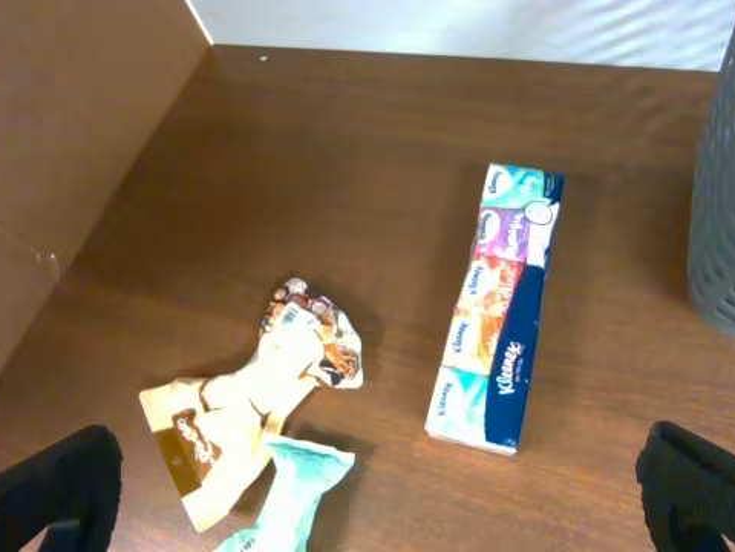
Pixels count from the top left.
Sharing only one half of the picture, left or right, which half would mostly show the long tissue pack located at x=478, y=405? right
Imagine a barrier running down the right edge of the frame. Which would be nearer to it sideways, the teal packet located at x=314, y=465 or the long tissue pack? the long tissue pack
